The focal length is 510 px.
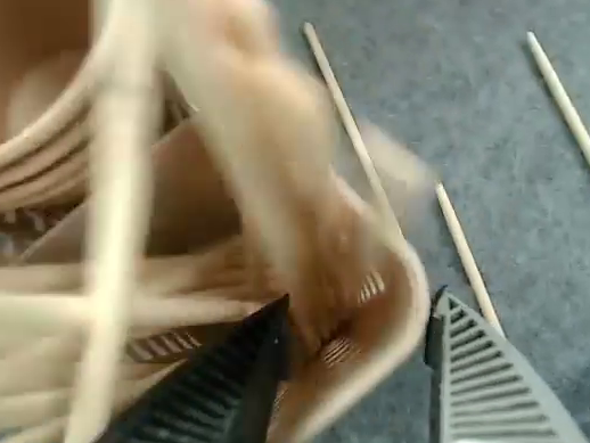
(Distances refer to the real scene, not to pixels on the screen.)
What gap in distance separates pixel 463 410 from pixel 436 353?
0.02 metres

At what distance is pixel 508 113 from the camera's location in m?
0.27

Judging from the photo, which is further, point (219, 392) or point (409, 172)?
point (409, 172)

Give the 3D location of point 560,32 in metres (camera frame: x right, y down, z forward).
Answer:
(0.143, -0.102, 0.276)

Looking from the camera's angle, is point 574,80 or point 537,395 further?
point 574,80

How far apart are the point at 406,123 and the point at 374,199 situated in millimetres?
46

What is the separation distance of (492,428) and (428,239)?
6.91 inches

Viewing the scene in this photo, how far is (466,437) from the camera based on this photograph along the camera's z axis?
0.08 metres

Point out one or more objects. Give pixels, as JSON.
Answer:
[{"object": "pale woven wicker basket", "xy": [390, 292]}]

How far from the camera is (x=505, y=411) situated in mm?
86

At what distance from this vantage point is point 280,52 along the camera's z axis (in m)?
0.29

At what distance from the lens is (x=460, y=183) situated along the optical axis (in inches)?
10.18

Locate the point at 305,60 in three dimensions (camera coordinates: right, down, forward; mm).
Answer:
(6, -90, 292)

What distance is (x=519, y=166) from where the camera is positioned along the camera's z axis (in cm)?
25.6

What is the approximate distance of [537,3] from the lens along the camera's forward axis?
0.28 metres

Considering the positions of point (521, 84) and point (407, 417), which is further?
point (521, 84)

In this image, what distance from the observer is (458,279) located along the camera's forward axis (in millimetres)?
245

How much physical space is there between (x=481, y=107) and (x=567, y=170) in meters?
0.05
